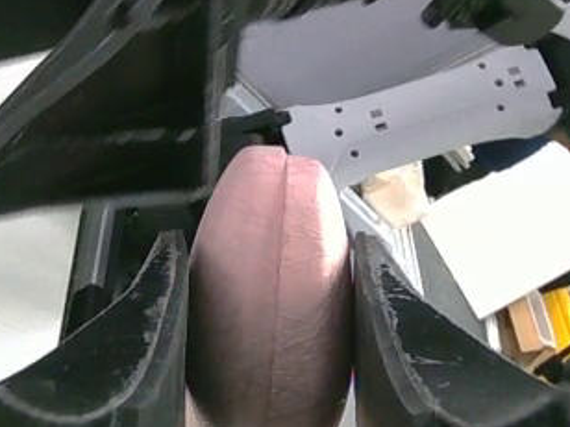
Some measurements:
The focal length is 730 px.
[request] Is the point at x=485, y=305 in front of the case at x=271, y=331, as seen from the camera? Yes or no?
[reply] no
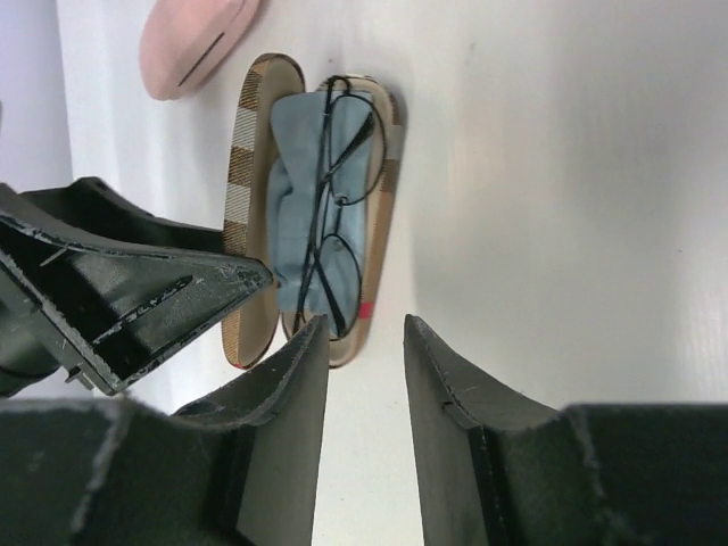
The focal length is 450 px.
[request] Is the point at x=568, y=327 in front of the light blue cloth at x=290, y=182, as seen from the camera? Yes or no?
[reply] yes
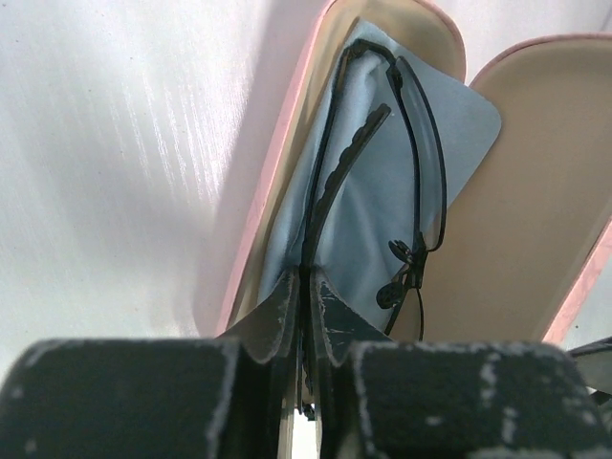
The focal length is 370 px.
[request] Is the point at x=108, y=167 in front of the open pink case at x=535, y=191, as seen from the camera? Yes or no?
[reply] yes
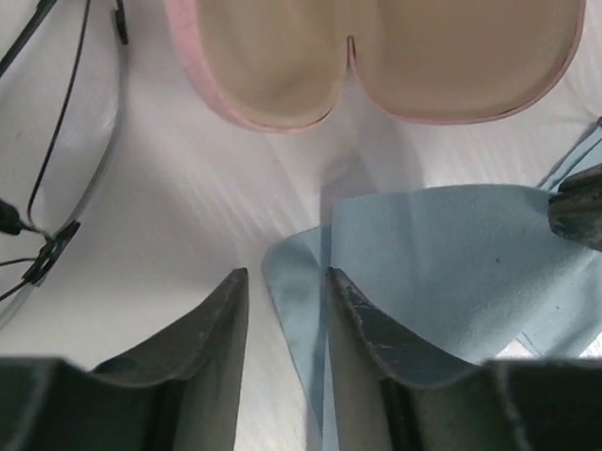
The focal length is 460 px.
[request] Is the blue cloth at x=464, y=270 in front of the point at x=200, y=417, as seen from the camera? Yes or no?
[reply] no
